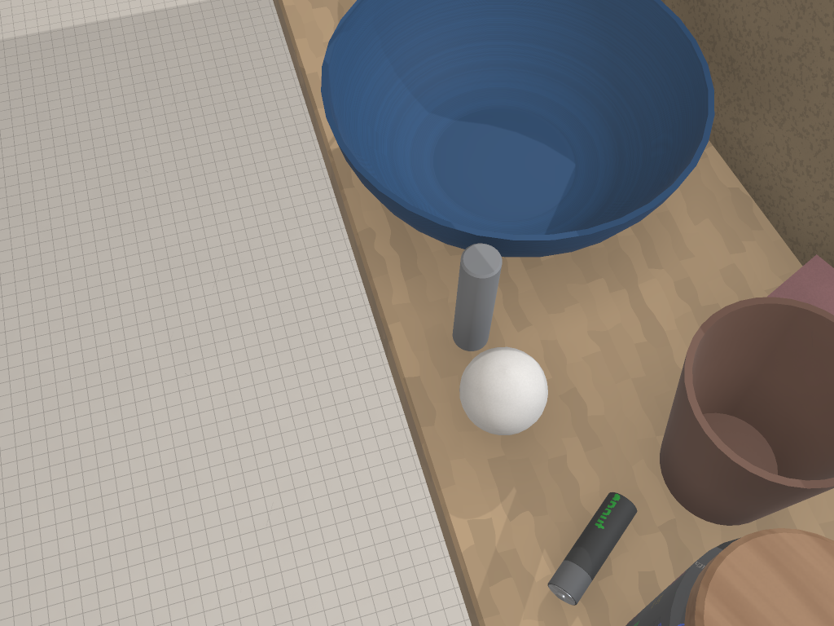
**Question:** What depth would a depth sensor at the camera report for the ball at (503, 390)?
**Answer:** ~39.2 cm.

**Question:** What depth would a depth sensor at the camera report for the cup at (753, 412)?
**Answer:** ~41.6 cm.

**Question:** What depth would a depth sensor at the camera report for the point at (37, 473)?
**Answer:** ~114.2 cm.

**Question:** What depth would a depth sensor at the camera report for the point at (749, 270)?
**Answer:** ~47.0 cm.

